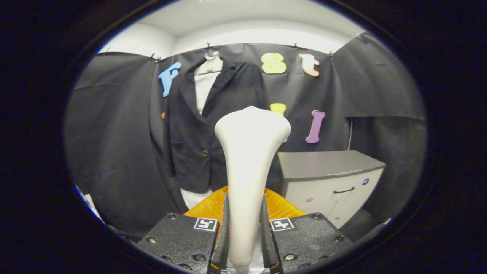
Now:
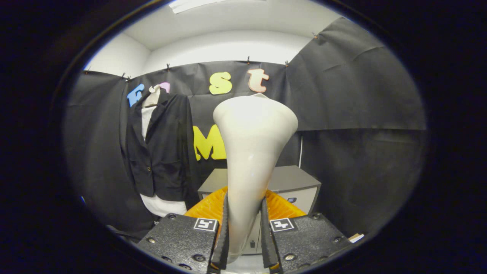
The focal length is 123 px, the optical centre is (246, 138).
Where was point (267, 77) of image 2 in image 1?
[317, 62]
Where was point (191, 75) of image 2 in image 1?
[240, 54]
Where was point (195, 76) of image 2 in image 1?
[244, 55]
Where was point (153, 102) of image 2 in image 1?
[212, 69]
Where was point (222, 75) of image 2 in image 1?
[274, 55]
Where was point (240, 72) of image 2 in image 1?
[291, 55]
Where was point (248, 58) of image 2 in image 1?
[295, 44]
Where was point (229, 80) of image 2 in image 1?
[282, 61]
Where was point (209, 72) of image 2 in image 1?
[259, 52]
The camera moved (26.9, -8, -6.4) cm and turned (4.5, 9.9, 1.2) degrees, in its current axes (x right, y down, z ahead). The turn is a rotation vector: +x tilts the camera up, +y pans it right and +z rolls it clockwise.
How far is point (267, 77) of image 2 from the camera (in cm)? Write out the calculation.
Same point in image 1: (317, 62)
Lens distortion: too large to triangulate
Estimated depth ≈ 89.3 cm
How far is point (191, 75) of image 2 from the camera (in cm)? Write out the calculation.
Same point in image 1: (240, 54)
Lens distortion: too large to triangulate
Estimated depth ≈ 82.4 cm
